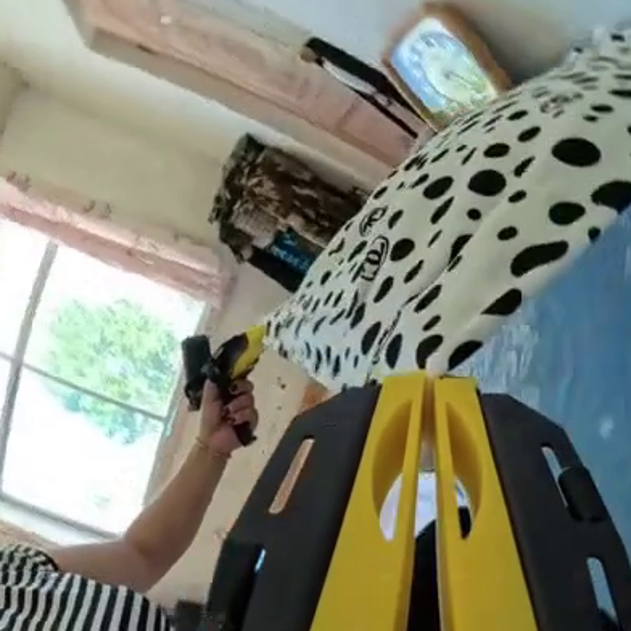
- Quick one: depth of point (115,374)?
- 13.0 feet
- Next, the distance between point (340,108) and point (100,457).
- 11.9 feet
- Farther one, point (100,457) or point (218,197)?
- point (100,457)
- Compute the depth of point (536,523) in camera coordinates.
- 0.2 feet
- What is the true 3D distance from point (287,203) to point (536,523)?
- 9.4 feet
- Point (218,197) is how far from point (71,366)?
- 7.0 feet
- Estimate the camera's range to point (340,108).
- 7.4 feet
